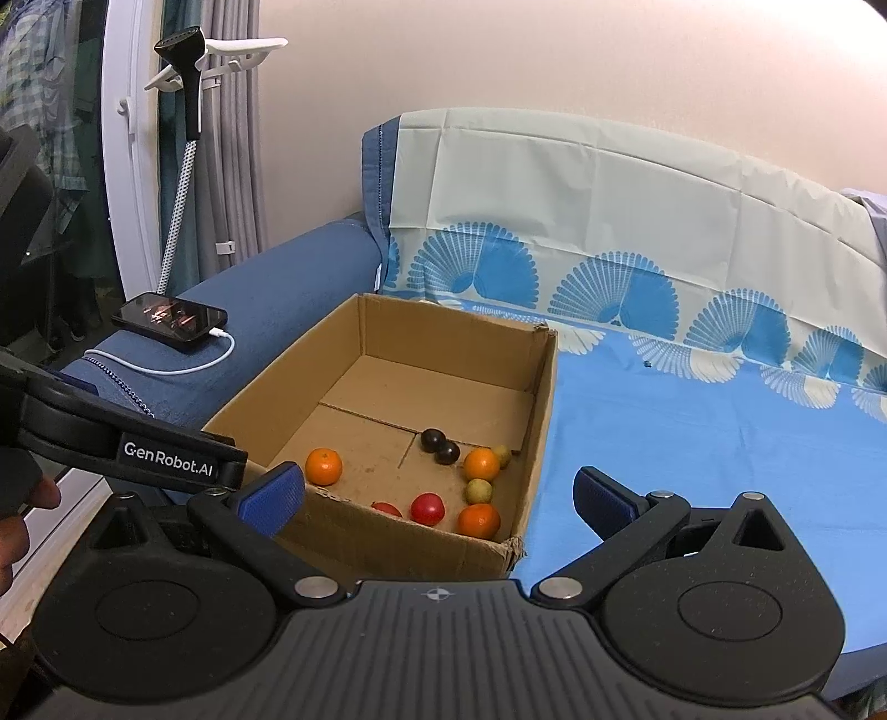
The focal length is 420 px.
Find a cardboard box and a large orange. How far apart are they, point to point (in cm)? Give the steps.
Cardboard box: at (383, 371), depth ≈ 58.5 cm
Large orange: at (478, 521), depth ≈ 34.3 cm
Offset in the image plane ≈ 17.2 cm
Depth offset = 58.5 − 34.3 = 24.2 cm
Total distance = √(offset in the image plane² + depth offset²) = √(17.2² + 24.2²) = 29.7 cm
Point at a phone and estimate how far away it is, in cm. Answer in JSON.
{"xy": [180, 323], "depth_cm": 39.0}
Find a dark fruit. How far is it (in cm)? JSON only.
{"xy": [448, 453], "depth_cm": 43.7}
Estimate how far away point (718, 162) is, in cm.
60.7
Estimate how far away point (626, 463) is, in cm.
48.4
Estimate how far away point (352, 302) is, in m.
0.56
